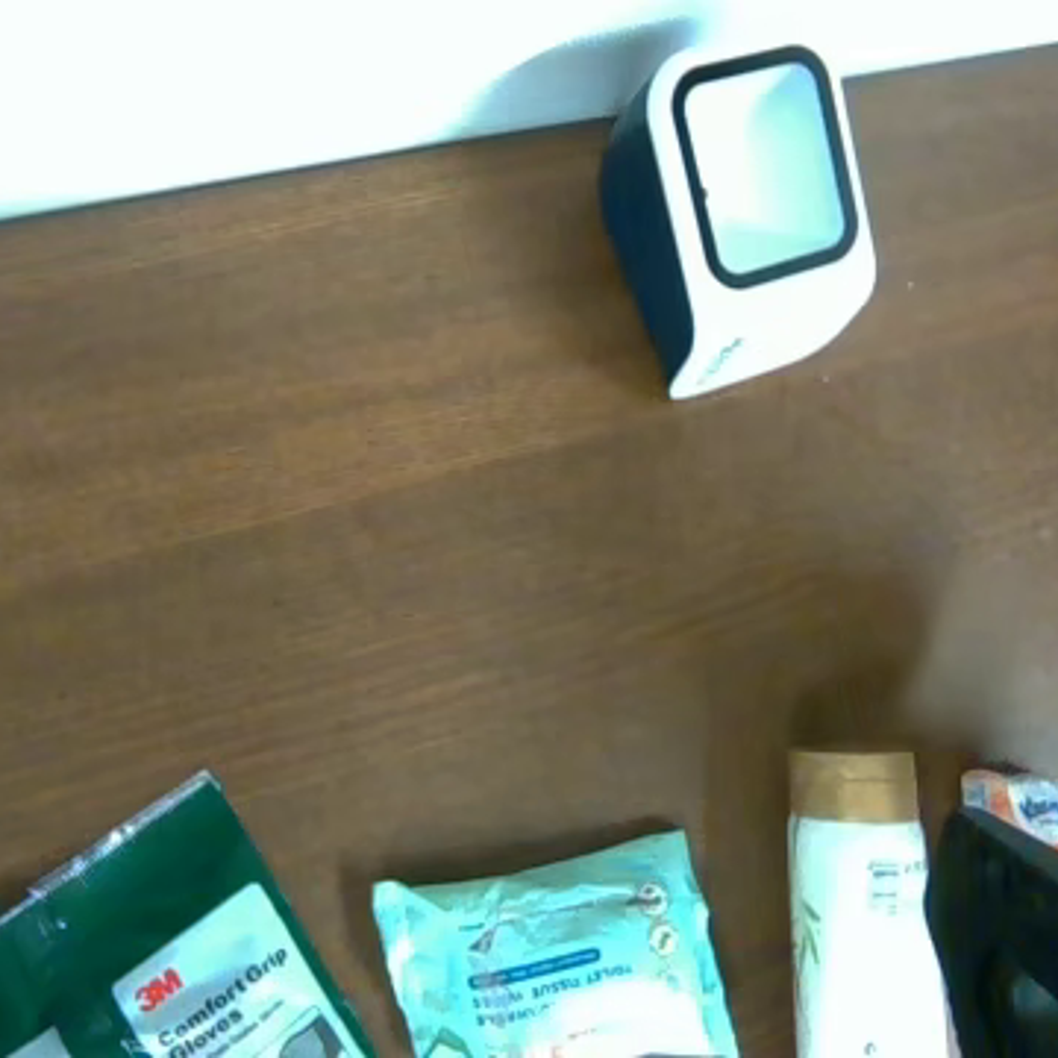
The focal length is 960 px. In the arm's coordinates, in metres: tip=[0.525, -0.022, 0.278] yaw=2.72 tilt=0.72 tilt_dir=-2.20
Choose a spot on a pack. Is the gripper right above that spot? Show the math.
Pack: at (551, 959)
Where the gripper would land: (325, 790)
Gap right in the picture: about 0.082 m
Gap up in the picture: about -0.058 m
Picture right, in the arm's axes = (cos(yaw), sin(yaw)) = (cos(2.72), sin(2.72)) = (-0.912, 0.409)
Picture up, in the arm's axes = (-sin(yaw), cos(yaw)) = (-0.409, -0.912)
Move = gap right * picture right + gap up * picture up = 0.082 * (-0.912, 0.409) + (-0.058) * (-0.409, -0.912) = (-0.051, 0.086) m
Goal = tip + move = (0.525, -0.022) + (-0.051, 0.086) = (0.474, 0.064) m
Length of the move = sqrt((-0.051)^2 + 0.086^2) = 0.100 m
Lined up (within 0.02 m)? 0.100 >= 0.02, so no
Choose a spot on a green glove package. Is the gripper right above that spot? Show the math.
Green glove package: at (151, 959)
Where the gripper would land: (325, 790)
Gap right in the picture: about -0.059 m
Gap up in the picture: about -0.059 m
Picture right, in the arm's axes = (cos(yaw), sin(yaw)) = (cos(2.72), sin(2.72)) = (-0.912, 0.409)
Picture up, in the arm's axes = (-sin(yaw), cos(yaw)) = (-0.409, -0.912)
Move = gap right * picture right + gap up * picture up = -0.059 * (-0.912, 0.409) + (-0.059) * (-0.409, -0.912) = (0.078, 0.030) m
Goal = tip + move = (0.525, -0.022) + (0.078, 0.030) = (0.603, 0.008) m
Length of the move = sqrt(0.078^2 + 0.030^2) = 0.084 m
Lined up (within 0.02 m)? 0.084 >= 0.02, so no
